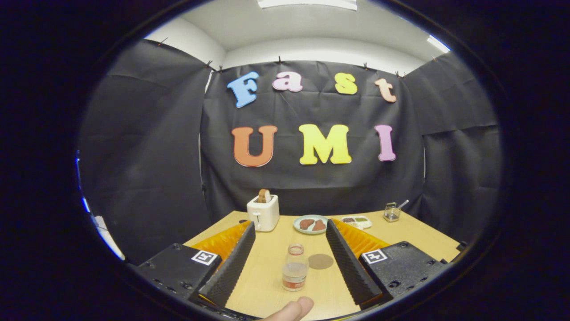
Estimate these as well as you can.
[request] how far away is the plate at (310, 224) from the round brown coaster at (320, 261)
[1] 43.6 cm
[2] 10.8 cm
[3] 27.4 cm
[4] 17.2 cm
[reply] 3
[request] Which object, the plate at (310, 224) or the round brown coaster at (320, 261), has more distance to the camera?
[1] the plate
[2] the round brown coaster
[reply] 1
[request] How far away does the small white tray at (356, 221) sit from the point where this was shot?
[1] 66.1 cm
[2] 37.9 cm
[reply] 1
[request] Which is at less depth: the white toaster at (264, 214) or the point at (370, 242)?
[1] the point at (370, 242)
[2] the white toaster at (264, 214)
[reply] 1
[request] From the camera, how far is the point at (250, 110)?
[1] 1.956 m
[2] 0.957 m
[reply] 2
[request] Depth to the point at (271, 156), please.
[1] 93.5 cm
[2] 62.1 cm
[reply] 1
